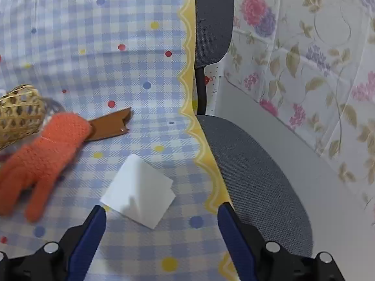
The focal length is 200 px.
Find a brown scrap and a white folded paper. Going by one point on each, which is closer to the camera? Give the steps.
Brown scrap: at (112, 128), depth: about 31.9 cm
White folded paper: at (138, 189), depth: about 20.4 cm
Comparison: 20.4 < 31.9
Answer: white folded paper
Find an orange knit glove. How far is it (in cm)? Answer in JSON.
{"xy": [41, 160], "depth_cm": 21.9}
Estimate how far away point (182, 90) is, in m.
0.37
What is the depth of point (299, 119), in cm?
39.1
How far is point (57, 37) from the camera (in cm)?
27.2
